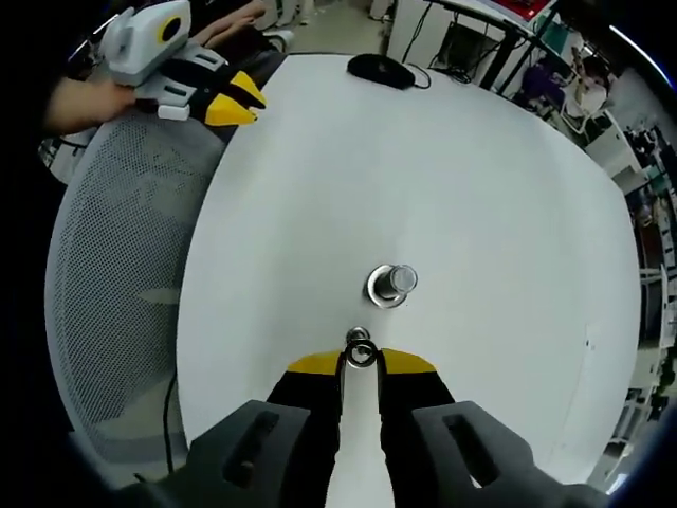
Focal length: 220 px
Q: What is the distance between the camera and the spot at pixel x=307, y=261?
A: 7.8 inches.
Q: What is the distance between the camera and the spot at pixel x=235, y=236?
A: 7.9 inches.
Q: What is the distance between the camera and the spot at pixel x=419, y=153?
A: 9.4 inches.
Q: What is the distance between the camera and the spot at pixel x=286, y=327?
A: 7.2 inches.
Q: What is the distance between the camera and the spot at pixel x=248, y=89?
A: 5.9 inches.
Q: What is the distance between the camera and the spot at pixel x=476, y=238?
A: 8.5 inches.
